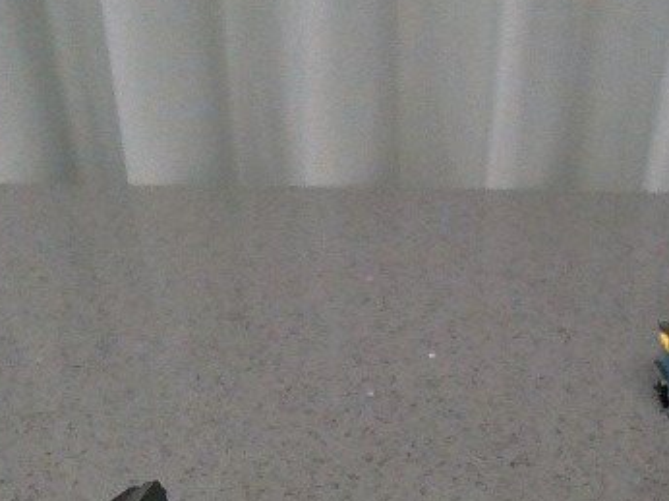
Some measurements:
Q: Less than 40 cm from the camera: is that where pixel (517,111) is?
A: No.
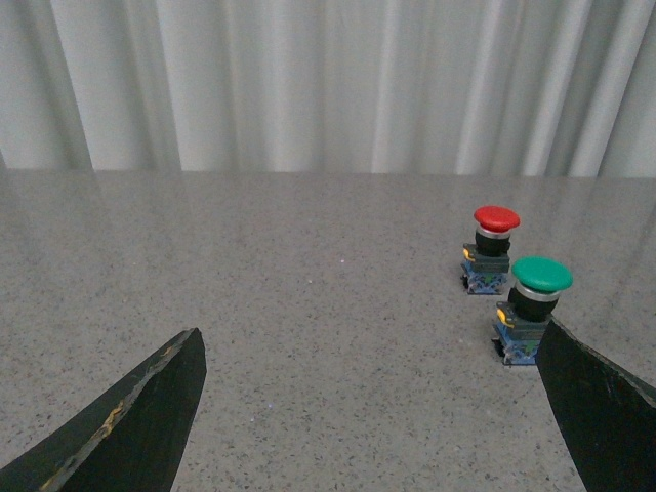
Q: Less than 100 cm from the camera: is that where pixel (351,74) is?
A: Yes.
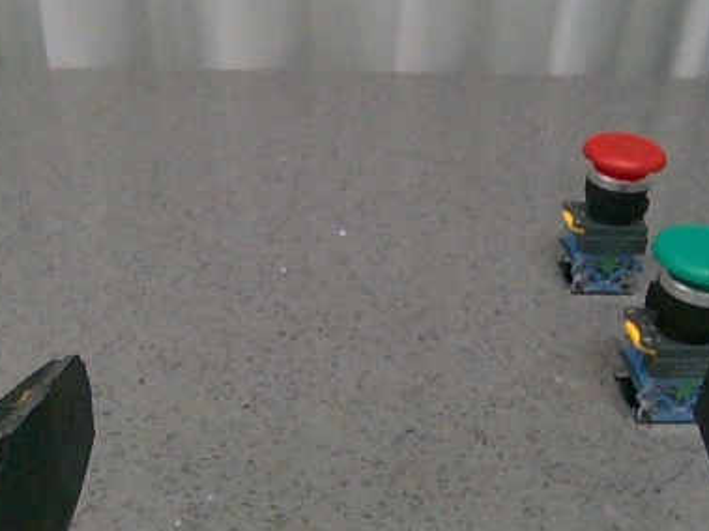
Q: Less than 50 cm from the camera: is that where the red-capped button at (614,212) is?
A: Yes.
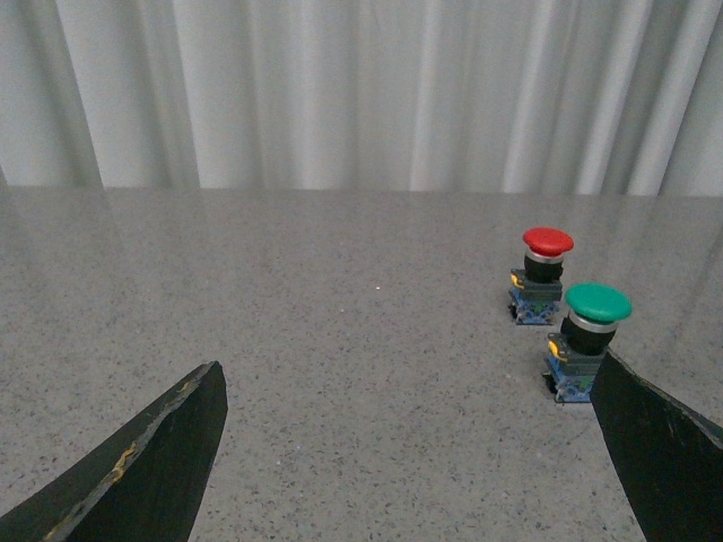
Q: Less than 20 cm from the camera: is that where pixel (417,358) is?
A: No.
